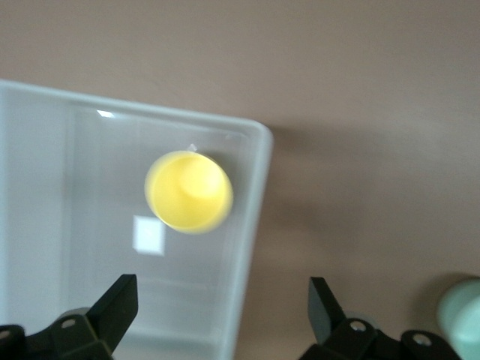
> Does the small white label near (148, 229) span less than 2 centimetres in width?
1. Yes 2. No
2. No
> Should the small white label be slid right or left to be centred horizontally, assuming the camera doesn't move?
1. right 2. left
1. right
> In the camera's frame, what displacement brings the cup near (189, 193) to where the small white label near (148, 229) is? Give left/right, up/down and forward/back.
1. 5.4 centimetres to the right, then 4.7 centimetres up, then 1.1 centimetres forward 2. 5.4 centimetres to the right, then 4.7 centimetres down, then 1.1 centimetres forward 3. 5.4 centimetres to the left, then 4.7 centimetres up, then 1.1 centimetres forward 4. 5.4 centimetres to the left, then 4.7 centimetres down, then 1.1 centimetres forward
4. 5.4 centimetres to the left, then 4.7 centimetres down, then 1.1 centimetres forward
